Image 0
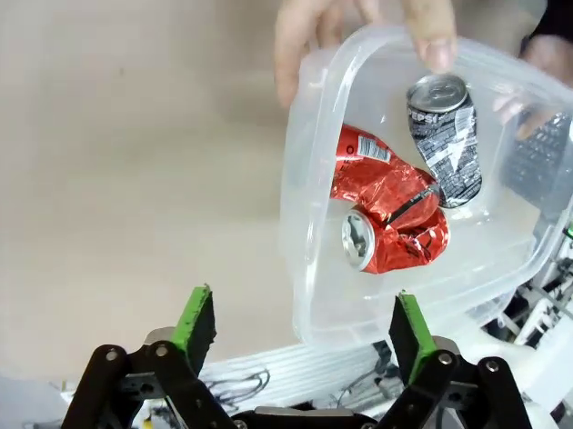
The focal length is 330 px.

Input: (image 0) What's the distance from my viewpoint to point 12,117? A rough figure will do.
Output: Roughly 22cm from the viewpoint.
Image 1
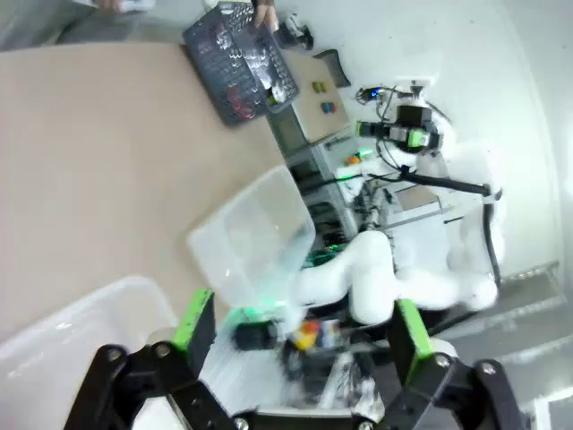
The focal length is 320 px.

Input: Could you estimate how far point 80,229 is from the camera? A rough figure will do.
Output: 43cm, roughly.
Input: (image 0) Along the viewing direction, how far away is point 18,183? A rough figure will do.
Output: That's 25cm.
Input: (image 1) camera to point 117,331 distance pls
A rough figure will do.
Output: I'd estimate 44cm.
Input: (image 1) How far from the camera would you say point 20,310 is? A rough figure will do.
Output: It's roughly 31cm from the lens.
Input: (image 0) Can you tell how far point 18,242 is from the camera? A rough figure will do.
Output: It's roughly 26cm from the lens.
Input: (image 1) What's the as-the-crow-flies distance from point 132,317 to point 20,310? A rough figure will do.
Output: Somewhere around 19cm.
